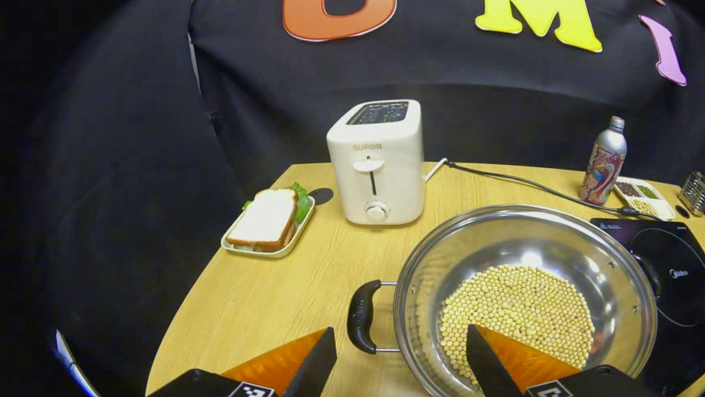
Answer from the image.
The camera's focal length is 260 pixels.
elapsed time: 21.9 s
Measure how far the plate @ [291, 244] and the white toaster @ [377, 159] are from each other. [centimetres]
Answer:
17.6 centimeters
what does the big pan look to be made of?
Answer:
Shiny metal, likely stainless steel
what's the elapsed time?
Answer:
21.9 s
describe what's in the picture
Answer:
A wooden table with a white toaster, a sandwich on a small tray, a metal pot of pale yellow beans, a bottle and a black cooktop, with two gripper fingers at the bottom and a dark backdrop behind.
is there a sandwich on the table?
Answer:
Yes, on the left side
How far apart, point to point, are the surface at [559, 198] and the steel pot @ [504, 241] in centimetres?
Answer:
22.4 centimeters
